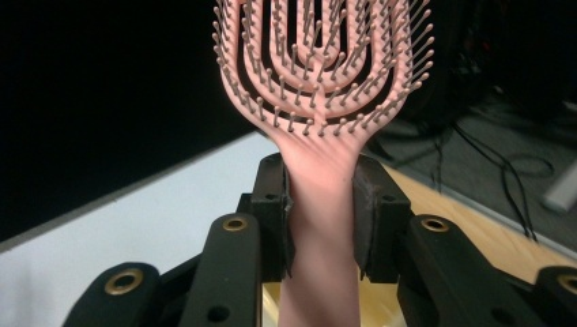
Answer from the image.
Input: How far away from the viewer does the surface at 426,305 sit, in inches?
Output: Close to 2.5 in.
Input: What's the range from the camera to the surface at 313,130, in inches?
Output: It's roughly 3.2 in from the lens.
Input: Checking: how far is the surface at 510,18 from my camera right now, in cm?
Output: Its depth is about 150.3 cm.
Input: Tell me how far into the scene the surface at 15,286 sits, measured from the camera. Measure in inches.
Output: Roughly 12.7 in.
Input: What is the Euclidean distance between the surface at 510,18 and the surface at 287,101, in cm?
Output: 196.0 cm
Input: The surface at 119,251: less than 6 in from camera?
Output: no
